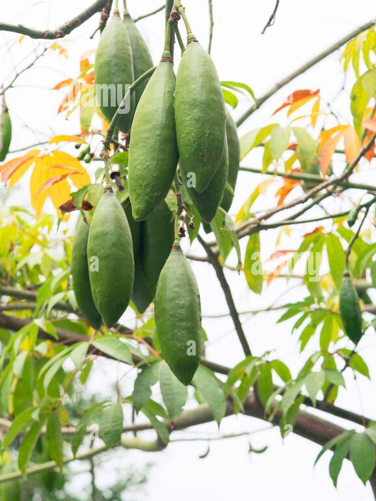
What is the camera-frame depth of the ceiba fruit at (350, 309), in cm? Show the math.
Opposite edges: (346, 272), (355, 345)
Physical size parallel to the image plane ≈ 12.1 cm
Size in pixels = √((355 − 346)² + (345 − 272)²) = 74 px
Focal length ≈ 850 px
Depth = focal length × physical size / size in pixels = 850 × 12.1 / 74 = 139.0 cm
